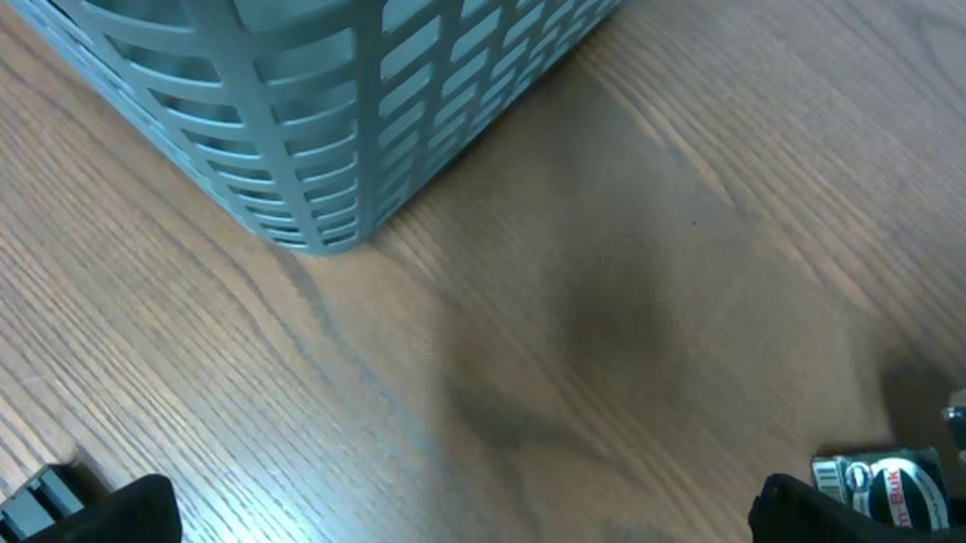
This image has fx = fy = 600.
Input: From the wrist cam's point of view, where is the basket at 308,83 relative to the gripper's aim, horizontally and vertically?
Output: Needs 4.1 cm left and 5.5 cm up to point at the basket.
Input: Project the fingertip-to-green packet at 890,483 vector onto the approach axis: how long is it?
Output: Roughly 18.0 cm ahead of the tips.
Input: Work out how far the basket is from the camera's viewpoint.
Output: I'd estimate 15.8 cm.
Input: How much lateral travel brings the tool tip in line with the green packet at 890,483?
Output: It comes to 23.8 cm right.
